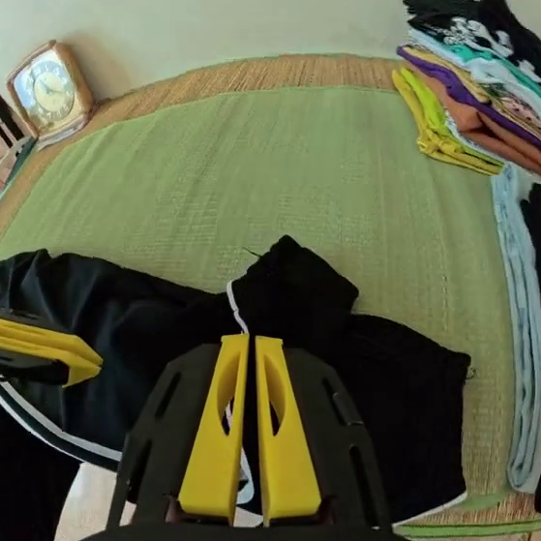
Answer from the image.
Give the depth of point (480, 418) relative to the camera. Measure in centimetres. Answer: 17.7 cm.
Give the depth of point (293, 493) relative to the camera. Measure in centimetres. Answer: 5.0 cm.
Give the depth of point (117, 269) relative to the camera. Measure in centimetres. Answer: 29.2 cm.
Give the depth of point (373, 250) relative to the camera. Measure in centimetres. Answer: 28.6 cm.
